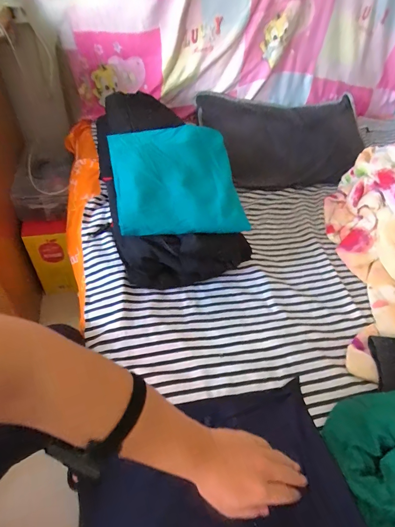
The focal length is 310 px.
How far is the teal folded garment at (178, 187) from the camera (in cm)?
66.3
